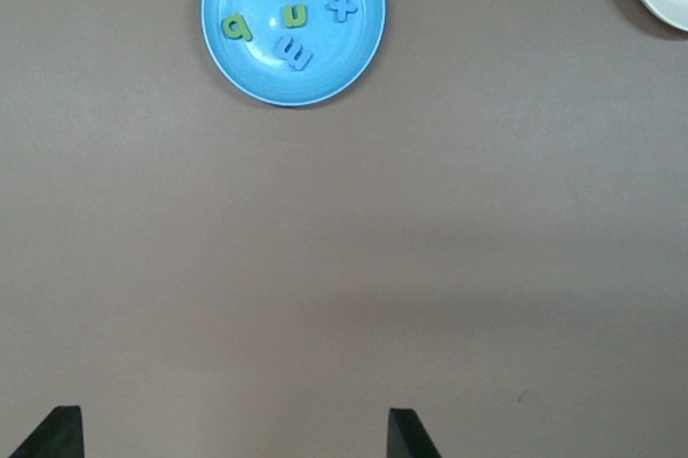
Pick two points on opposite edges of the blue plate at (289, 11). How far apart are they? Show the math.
Real size: about 20.0 cm
Edge pixels: (202, 11), (385, 11)
Apparent size = 385 - 202 = 183 px
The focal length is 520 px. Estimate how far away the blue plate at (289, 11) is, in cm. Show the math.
Depth = focal length * real size / apparent size = 520 * 20.0 / 183 = 56.8 cm
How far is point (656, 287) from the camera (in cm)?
62.1
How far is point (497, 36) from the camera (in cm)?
58.1
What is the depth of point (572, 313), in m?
0.629
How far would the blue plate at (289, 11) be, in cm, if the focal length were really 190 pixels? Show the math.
Depth = focal length * real size / apparent size = 190 * 20.0 / 183 = 20.8 cm
